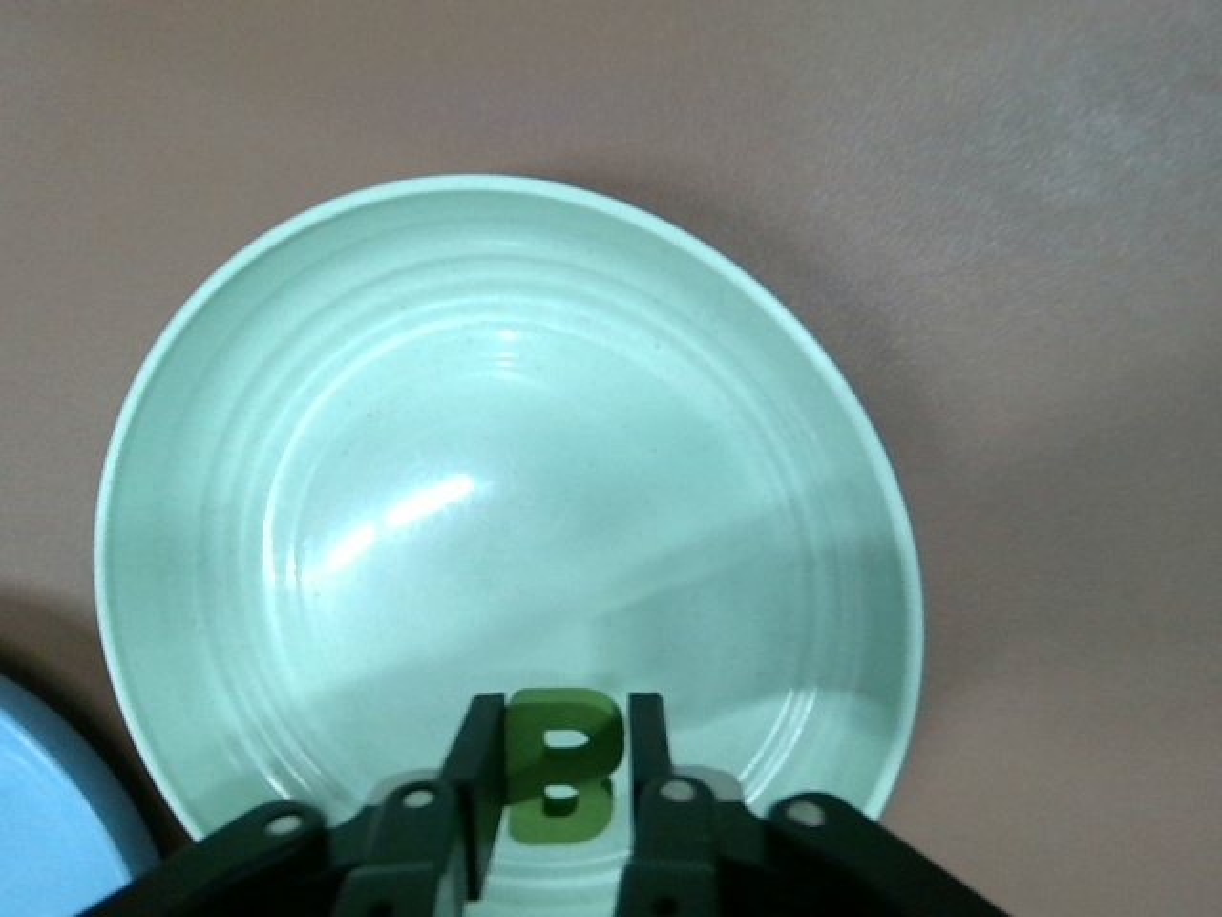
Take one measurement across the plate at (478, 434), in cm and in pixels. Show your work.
True size ≈ 18.8 cm
Opposite edges: (97, 513), (895, 486)
Apparent size = sqrt((895 - 97)^2 + (513 - 486)^2) = 798 px
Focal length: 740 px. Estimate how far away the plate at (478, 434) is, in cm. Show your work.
Distance from the camera = focal length * true size / apparent size = 740 * 18.8 / 798 = 17.4 cm
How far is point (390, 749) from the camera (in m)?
0.20
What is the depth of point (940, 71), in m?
0.16
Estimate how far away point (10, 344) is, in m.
0.21
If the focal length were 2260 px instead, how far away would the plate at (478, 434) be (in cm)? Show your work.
Distance from the camera = focal length * true size / apparent size = 2260 * 18.8 / 798 = 53.2 cm
